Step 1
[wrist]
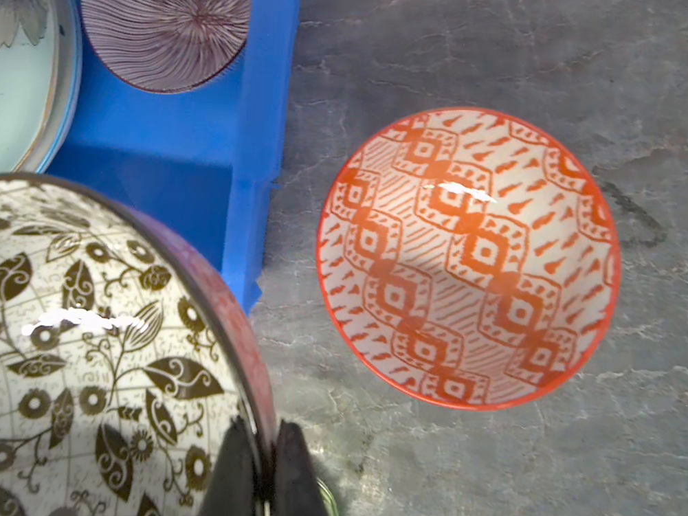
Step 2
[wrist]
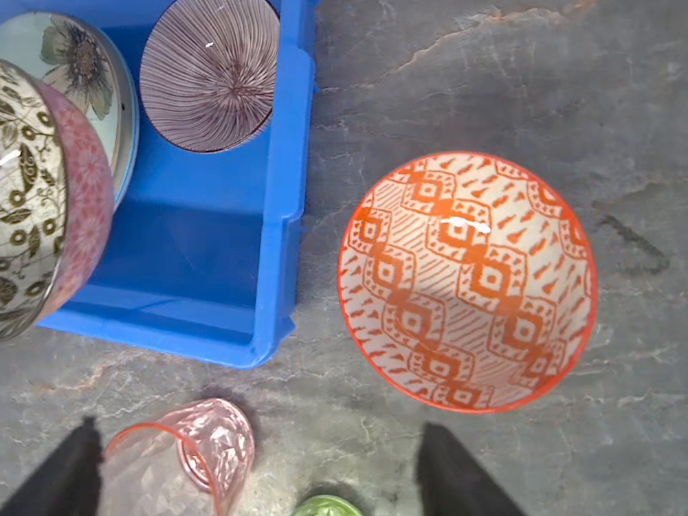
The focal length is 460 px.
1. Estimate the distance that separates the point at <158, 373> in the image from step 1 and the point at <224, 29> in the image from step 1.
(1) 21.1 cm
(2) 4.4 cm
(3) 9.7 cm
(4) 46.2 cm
(1)
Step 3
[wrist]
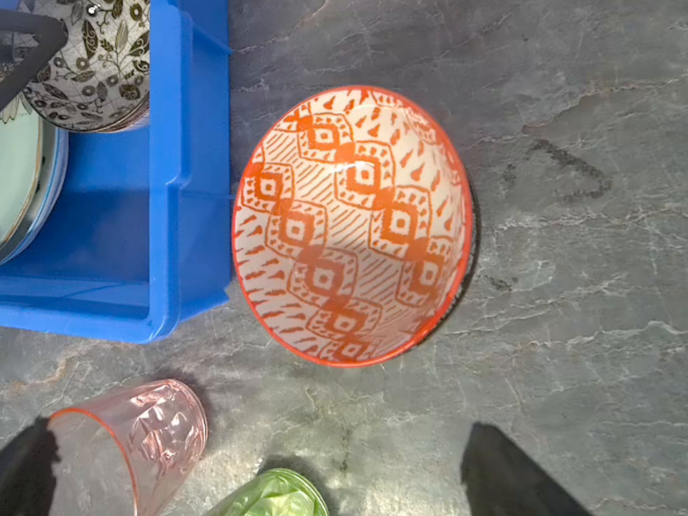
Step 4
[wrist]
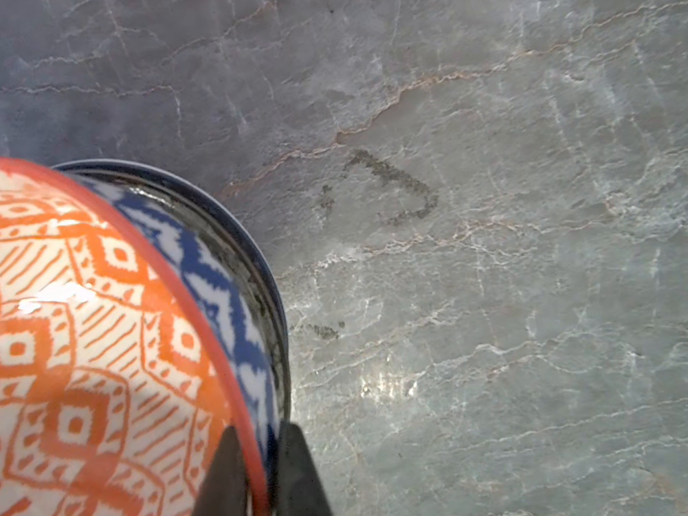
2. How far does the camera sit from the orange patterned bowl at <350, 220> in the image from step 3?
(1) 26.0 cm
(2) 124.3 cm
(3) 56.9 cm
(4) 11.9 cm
(1)
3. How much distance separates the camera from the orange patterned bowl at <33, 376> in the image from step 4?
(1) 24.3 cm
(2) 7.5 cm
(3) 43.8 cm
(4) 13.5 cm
(4)
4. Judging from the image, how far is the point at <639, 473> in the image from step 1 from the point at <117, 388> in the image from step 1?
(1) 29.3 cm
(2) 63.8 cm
(1)
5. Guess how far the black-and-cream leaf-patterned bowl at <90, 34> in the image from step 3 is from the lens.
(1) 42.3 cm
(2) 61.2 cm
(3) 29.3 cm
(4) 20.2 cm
(3)
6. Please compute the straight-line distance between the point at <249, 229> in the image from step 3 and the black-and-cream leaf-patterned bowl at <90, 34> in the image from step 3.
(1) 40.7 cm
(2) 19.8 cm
(2)
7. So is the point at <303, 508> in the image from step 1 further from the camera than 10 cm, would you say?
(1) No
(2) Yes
(1)
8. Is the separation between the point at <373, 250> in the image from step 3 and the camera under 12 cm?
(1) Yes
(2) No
(2)
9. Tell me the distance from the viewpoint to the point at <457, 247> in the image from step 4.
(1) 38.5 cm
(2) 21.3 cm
(2)
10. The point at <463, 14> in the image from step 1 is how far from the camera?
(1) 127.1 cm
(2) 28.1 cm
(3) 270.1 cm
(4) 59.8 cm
(2)
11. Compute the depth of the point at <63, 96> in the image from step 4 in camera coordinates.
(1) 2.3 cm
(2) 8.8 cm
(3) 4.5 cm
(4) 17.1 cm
(4)
